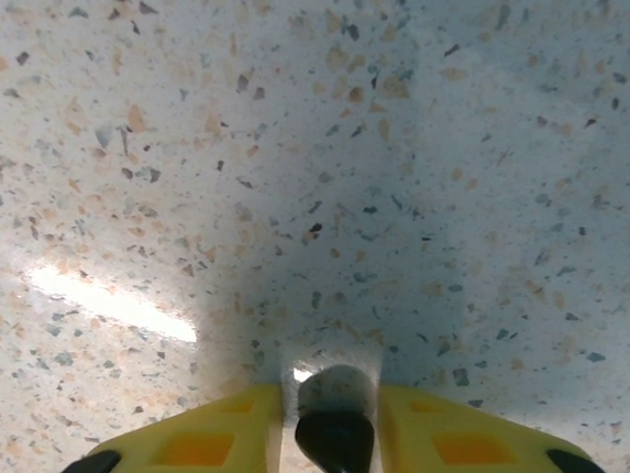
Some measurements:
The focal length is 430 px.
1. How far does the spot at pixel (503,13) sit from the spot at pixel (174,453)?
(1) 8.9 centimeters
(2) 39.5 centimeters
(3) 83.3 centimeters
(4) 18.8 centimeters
(1)
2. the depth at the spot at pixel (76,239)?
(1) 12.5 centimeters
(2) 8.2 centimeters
(2)
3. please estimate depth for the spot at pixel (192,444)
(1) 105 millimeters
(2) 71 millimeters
(2)
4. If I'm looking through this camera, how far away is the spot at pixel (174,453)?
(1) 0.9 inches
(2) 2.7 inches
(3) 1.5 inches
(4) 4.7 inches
(2)
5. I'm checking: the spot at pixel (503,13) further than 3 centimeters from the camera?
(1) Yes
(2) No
(1)
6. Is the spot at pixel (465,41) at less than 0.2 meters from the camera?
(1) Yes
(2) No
(1)
